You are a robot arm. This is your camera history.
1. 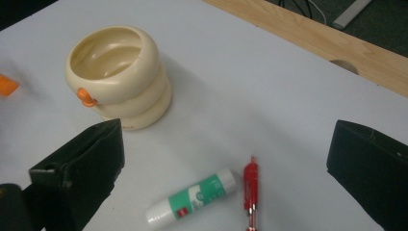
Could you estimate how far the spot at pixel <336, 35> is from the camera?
About 36.2 cm
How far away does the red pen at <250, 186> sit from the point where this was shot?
About 22.9 cm
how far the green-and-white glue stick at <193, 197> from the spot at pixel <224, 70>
About 19.3 cm
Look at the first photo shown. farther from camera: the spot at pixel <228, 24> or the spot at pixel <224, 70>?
The spot at pixel <228, 24>
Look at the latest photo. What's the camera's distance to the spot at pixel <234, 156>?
About 25.3 cm
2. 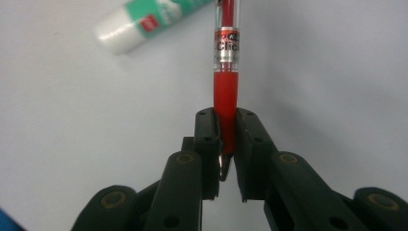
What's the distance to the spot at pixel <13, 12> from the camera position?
About 16.7 cm
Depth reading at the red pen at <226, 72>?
About 8.6 cm
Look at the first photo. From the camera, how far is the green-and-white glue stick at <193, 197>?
About 21.1 cm
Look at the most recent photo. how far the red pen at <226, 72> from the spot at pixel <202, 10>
About 8.9 cm
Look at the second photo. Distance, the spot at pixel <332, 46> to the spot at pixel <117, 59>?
About 15.8 cm
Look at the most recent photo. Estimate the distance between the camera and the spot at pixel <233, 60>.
About 8.6 cm
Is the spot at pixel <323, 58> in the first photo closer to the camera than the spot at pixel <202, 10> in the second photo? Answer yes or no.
No
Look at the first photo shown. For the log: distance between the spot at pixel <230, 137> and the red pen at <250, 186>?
About 6.5 cm
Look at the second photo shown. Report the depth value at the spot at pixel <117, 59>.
About 16.2 cm
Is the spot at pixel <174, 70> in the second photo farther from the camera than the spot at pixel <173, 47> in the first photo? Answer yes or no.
No
